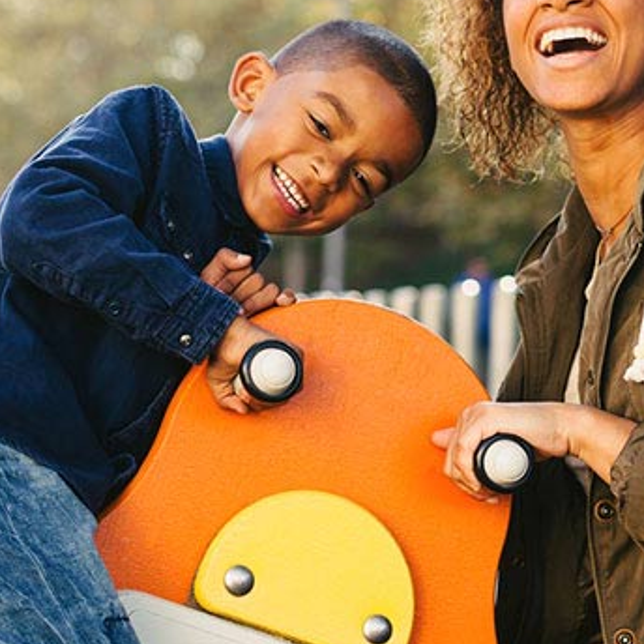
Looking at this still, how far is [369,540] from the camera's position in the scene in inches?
99.9

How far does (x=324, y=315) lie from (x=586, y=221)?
543 mm

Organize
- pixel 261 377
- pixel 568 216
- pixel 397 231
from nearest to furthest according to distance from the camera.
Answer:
1. pixel 261 377
2. pixel 568 216
3. pixel 397 231

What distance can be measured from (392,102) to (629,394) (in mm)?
608

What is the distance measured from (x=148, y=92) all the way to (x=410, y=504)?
76 cm

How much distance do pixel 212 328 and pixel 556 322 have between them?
0.67m

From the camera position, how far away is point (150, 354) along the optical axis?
263cm

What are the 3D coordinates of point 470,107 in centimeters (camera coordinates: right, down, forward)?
(27, -39, 327)

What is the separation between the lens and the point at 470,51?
3.18 m

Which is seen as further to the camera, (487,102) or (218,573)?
(487,102)

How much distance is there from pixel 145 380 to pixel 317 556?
1.20 feet

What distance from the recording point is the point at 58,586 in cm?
235

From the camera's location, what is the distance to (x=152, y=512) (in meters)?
2.51

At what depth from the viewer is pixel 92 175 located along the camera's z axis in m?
2.58

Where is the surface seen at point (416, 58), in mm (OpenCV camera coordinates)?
(150, -418, 2826)

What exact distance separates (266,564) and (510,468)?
0.37 meters

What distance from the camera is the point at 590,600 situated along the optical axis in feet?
9.15

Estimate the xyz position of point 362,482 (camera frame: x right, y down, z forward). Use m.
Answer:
(0.06, 0.23, 2.56)

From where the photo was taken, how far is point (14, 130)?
35.7 meters

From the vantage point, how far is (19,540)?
2.37 meters

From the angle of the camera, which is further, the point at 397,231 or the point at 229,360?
the point at 397,231

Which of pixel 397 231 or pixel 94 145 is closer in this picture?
pixel 94 145

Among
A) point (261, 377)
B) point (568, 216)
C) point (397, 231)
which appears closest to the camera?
point (261, 377)
